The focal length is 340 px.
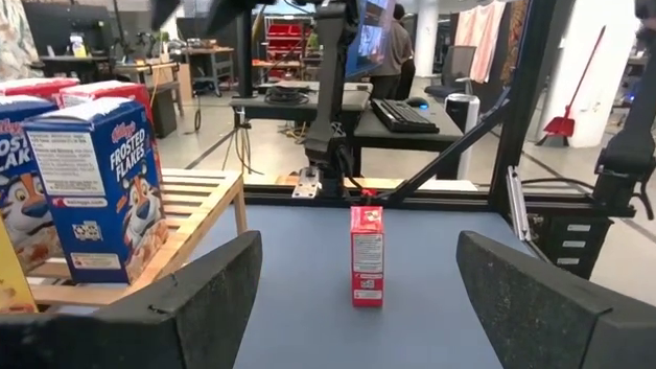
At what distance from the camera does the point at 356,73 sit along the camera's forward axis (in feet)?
3.52

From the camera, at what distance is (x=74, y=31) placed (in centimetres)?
357.3

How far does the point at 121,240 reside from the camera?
0.23 metres

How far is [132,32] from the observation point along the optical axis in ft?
14.17

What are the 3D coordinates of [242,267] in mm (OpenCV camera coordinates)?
(-22, 22, 89)

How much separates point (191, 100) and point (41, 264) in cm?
569.5

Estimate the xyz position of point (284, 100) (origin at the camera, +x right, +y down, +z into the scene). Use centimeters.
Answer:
(-14.6, -28.1, 114.2)

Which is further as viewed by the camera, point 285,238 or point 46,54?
point 46,54

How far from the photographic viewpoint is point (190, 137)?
166.70 inches

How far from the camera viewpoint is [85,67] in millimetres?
3653

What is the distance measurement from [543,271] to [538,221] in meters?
0.75

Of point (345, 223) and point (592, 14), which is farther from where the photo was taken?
point (592, 14)

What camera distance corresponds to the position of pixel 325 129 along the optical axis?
67.7 cm

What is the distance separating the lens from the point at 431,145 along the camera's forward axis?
3.462 ft

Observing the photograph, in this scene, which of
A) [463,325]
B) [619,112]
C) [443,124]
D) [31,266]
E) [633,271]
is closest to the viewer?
[31,266]

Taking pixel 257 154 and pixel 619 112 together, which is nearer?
pixel 257 154

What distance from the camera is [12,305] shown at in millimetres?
177

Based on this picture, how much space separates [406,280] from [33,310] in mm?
435

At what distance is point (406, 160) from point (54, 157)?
3.24 m

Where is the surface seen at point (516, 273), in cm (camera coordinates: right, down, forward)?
(4.3, 2.0, 7.7)

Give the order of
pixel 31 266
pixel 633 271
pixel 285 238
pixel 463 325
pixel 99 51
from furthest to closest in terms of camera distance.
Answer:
1. pixel 99 51
2. pixel 633 271
3. pixel 285 238
4. pixel 463 325
5. pixel 31 266

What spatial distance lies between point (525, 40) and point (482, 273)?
64.5cm

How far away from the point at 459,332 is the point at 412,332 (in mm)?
59
